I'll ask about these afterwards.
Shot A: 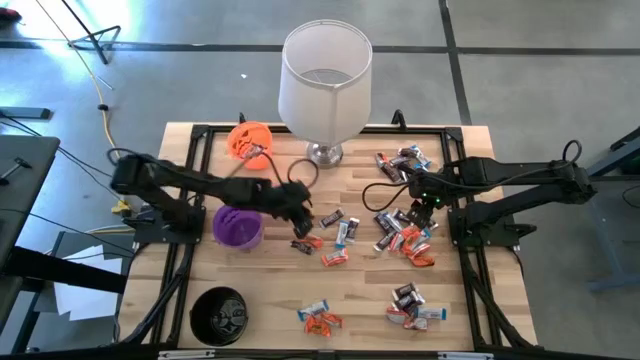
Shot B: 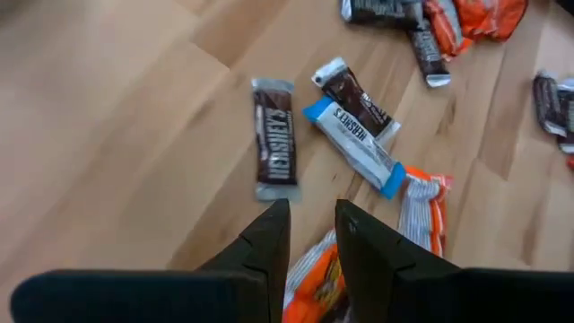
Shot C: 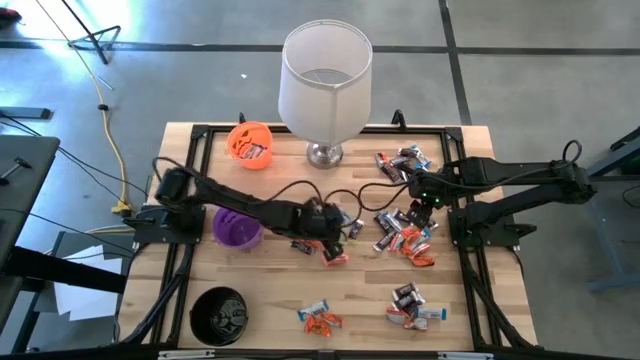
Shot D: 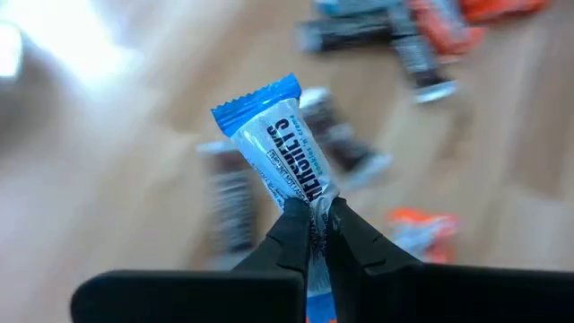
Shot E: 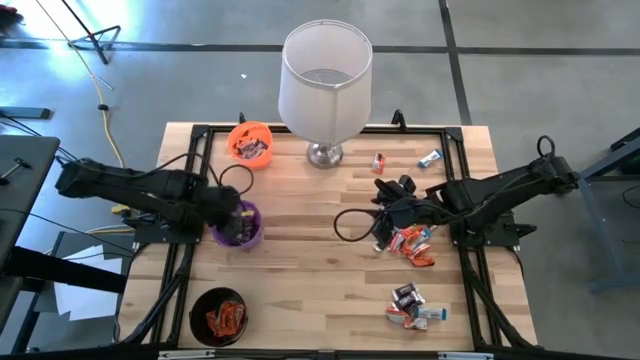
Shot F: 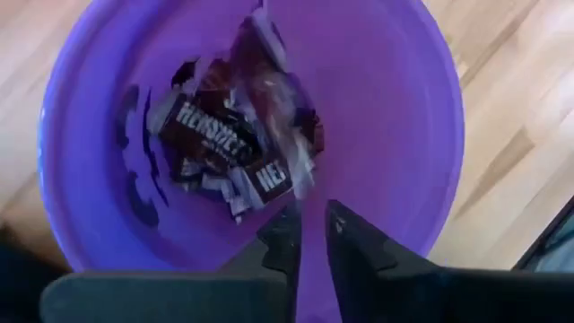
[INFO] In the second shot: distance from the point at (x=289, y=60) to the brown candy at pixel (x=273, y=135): 0.074 metres
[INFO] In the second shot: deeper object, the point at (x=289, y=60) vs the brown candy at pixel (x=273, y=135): the point at (x=289, y=60)
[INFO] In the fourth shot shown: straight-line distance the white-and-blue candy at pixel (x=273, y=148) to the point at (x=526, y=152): 0.218 metres
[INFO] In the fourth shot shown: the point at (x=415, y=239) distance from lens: 0.186 metres
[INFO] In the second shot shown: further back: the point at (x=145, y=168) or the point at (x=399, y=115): the point at (x=399, y=115)
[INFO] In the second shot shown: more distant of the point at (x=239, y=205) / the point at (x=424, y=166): the point at (x=424, y=166)
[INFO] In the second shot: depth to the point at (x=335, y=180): 0.222 metres
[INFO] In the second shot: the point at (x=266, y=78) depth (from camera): 0.223 metres
